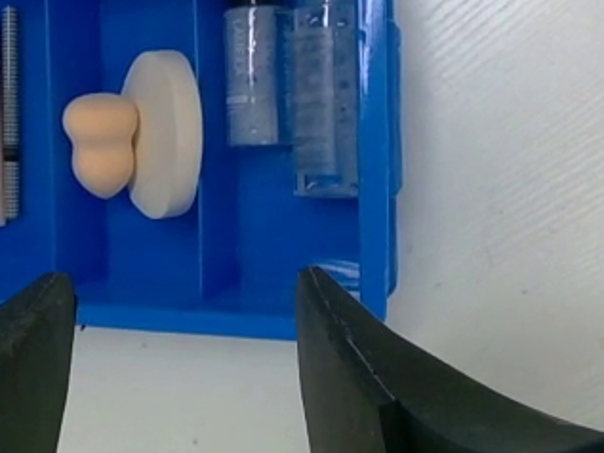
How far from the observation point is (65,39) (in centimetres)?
38.8

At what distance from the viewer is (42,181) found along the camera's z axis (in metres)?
0.439

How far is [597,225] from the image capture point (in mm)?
376

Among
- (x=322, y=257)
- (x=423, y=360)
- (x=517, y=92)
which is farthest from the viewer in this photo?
(x=322, y=257)

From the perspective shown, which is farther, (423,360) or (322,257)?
(322,257)

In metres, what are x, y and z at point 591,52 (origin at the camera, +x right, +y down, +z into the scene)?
(0.136, -0.083, 0.369)

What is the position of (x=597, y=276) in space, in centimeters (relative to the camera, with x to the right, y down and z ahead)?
(13.9, 2.3, 37.8)

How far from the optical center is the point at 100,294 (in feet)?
1.254

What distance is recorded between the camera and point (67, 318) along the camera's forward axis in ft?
0.435

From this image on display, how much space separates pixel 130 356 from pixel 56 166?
12.7 cm

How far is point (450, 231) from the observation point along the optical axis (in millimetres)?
391

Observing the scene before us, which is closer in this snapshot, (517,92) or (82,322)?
(82,322)

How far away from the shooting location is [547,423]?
3.05 inches

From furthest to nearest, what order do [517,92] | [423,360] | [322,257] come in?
[322,257], [517,92], [423,360]

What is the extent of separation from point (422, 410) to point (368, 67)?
0.811 ft

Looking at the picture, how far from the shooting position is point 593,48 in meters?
0.368

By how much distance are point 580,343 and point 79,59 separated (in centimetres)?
29.5

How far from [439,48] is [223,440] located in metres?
0.244

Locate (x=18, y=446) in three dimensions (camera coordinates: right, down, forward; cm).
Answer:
(-3.9, 3.0, 10.1)

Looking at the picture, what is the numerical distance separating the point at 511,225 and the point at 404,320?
0.072 meters

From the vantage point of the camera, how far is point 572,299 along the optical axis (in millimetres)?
382

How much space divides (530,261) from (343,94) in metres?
0.124
